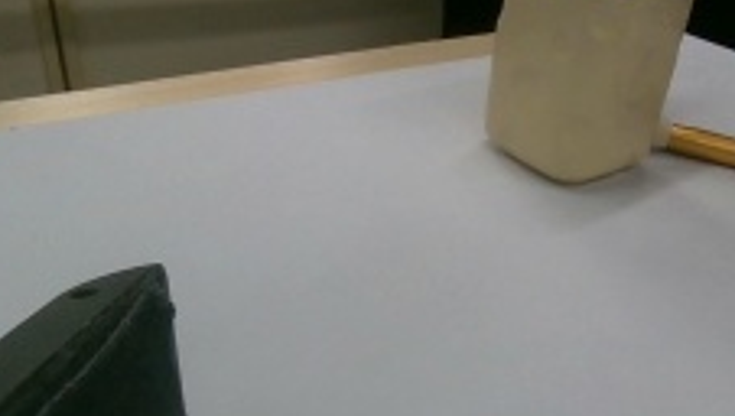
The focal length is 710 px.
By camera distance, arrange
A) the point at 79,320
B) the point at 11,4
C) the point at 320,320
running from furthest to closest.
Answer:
the point at 11,4 → the point at 320,320 → the point at 79,320

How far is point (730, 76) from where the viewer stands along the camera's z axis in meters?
0.57

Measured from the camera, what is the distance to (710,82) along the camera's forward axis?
54.9cm

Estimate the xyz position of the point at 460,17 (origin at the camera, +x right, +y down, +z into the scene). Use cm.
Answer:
(19.8, -39.8, 148.9)

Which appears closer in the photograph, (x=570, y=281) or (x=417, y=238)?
(x=570, y=281)

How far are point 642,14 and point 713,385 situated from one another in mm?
184

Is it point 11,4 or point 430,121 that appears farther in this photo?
point 11,4

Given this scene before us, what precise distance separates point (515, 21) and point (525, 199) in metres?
0.10

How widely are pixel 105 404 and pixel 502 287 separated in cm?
24.0

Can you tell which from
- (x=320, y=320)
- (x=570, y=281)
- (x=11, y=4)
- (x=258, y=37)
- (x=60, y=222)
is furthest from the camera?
(x=258, y=37)

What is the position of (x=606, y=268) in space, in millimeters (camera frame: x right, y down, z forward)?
(111, 28, 318)

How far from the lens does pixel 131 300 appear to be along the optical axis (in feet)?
0.28

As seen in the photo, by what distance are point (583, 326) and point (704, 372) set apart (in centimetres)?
4.9

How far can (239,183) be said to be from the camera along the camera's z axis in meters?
0.37

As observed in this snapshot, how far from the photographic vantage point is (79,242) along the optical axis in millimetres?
318

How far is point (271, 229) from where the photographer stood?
0.34 metres

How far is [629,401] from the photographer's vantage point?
0.24 metres

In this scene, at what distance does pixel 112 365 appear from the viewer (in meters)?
0.08

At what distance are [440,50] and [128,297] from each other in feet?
1.96

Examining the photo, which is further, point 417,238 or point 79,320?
point 417,238

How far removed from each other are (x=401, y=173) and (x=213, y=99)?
150 millimetres

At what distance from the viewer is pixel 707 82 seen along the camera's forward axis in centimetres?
54.9

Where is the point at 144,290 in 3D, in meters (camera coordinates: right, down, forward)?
(-0.026, 0.010, 0.087)
